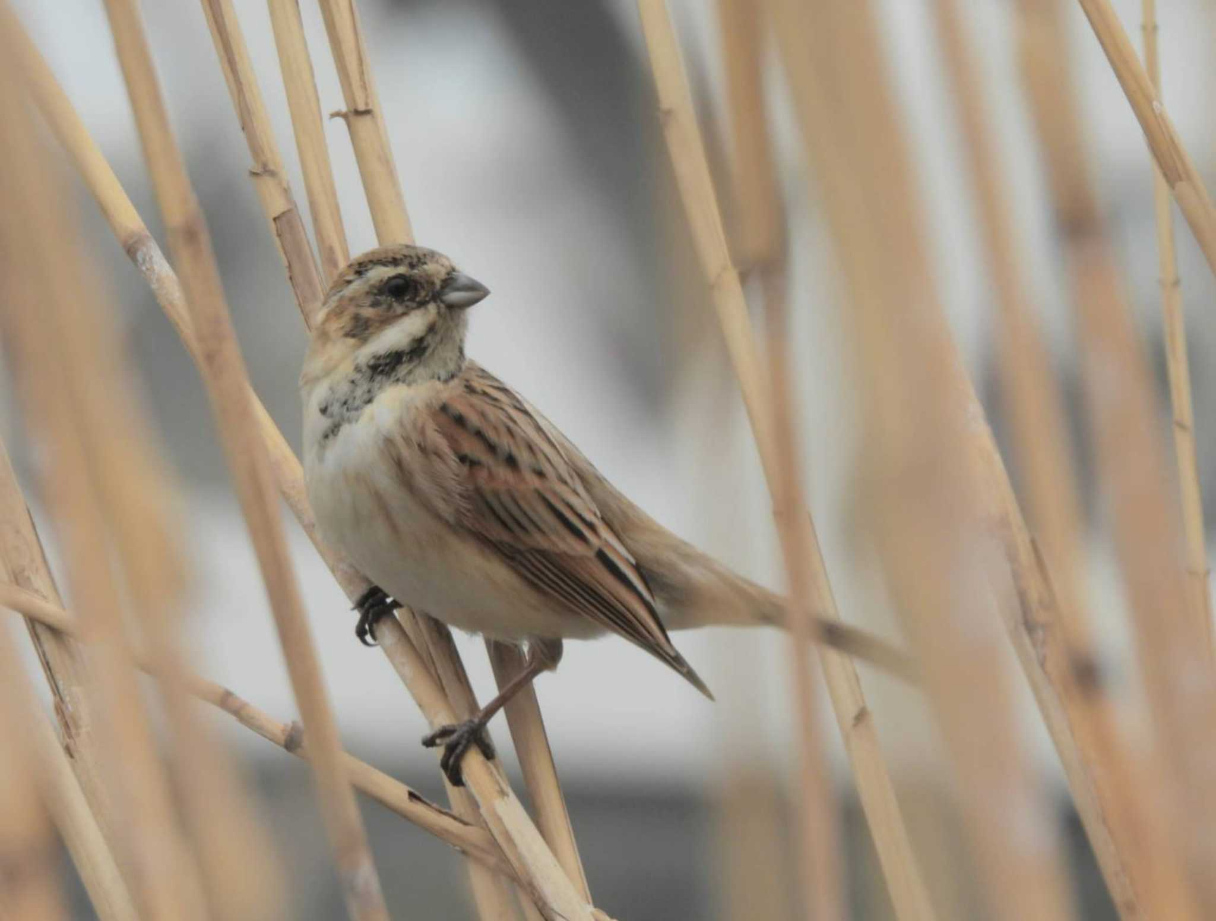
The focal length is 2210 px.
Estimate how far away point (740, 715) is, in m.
0.28
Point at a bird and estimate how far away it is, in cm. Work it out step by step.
Position in the image: (489, 493)
Endpoints: (309, 342), (907, 673)
Size in the image = sqrt((907 - 309)^2 + (673 - 342)^2) = 683 px
Actual size: about 13.8 cm
Distance = focal length * actual size / size in the image = 2210 * 13.8 / 683 = 44.7 cm
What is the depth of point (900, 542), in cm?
26.3
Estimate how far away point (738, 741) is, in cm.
28.6
